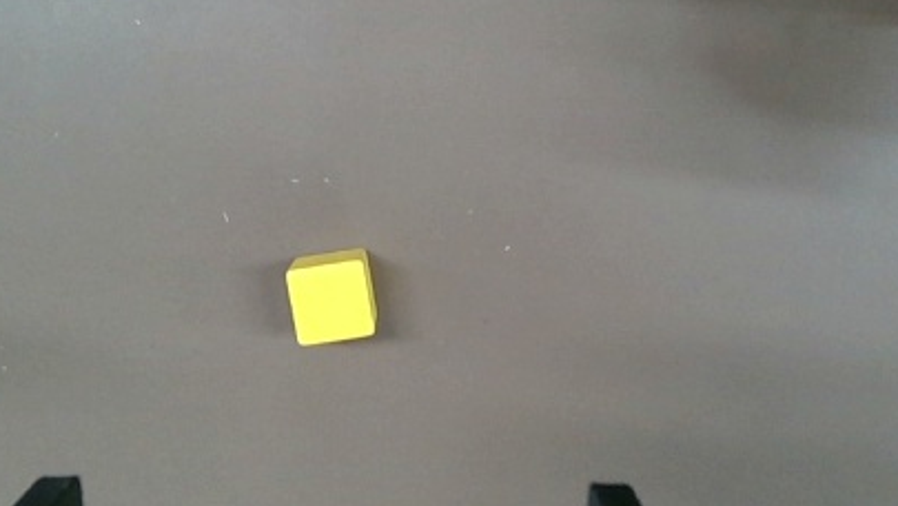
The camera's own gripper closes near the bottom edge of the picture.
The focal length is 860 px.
fingertips—the yellow block at (329, 287) distance? (in cm) Just the number. 38.0
